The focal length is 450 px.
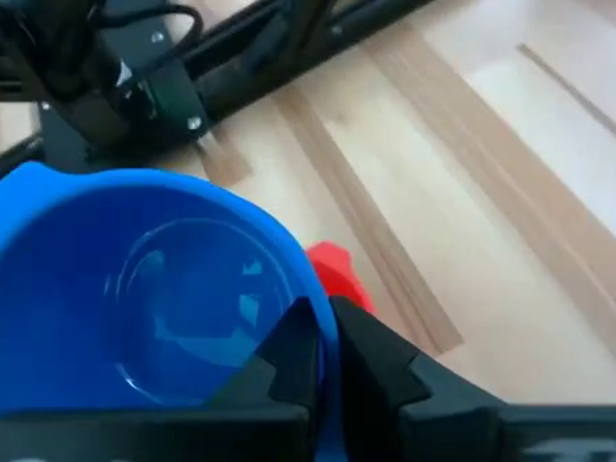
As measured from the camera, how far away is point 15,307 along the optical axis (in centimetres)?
10.0

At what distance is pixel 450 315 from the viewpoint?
0.230m

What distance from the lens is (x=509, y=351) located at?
217 mm

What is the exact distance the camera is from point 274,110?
32.2cm

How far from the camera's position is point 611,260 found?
22.4 centimetres

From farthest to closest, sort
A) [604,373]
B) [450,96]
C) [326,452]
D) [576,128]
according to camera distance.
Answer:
[450,96]
[576,128]
[604,373]
[326,452]

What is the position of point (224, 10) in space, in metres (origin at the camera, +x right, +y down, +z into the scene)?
(-0.073, -0.191, 0.386)

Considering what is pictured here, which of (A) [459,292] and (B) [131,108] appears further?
(B) [131,108]

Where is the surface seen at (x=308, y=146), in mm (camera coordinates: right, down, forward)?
(0, -56, 300)

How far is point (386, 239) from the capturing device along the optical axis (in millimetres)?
258

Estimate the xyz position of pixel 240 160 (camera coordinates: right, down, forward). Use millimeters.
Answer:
(-47, -49, 310)

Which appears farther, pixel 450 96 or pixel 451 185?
pixel 450 96

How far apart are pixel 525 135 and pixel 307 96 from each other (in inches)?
5.60

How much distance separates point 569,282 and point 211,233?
0.601 ft

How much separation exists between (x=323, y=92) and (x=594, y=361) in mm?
224

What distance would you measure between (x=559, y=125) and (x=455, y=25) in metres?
0.104

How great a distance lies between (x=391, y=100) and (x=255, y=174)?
0.101m

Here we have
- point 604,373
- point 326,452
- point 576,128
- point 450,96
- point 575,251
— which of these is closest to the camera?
point 326,452

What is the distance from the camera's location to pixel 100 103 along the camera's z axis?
0.921 feet

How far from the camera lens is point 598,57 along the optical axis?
0.276m

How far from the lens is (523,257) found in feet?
0.769

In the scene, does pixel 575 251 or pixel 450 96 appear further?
pixel 450 96

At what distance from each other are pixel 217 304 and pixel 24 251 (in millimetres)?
53
